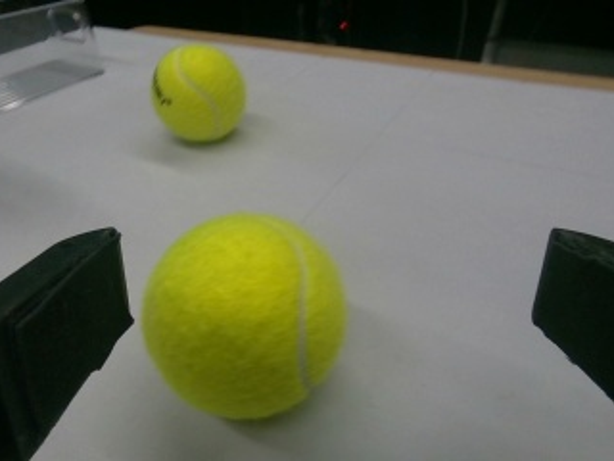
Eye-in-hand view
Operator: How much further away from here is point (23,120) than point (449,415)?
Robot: 20.4cm.
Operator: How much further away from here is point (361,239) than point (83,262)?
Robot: 14.6cm.
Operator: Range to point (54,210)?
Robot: 24.5cm.
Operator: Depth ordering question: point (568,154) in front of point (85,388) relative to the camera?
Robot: Nope.
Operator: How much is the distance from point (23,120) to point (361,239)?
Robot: 31.8cm.
